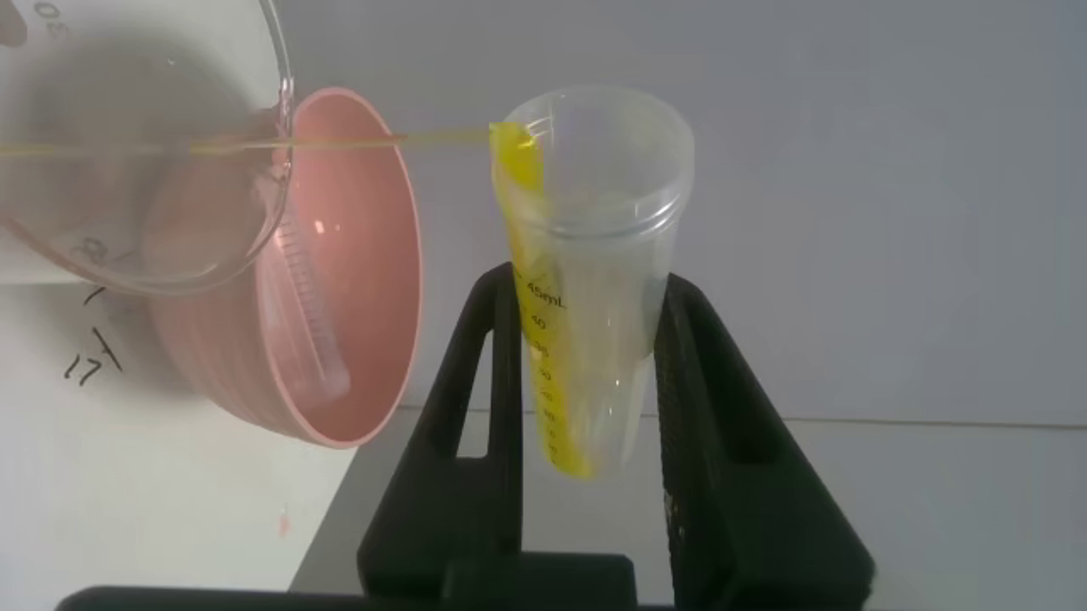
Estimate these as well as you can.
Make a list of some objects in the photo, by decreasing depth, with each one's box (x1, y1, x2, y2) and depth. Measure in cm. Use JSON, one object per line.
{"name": "pink bowl", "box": [151, 88, 421, 448], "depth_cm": 28.3}
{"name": "clear glass beaker", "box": [0, 0, 292, 295], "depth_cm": 19.4}

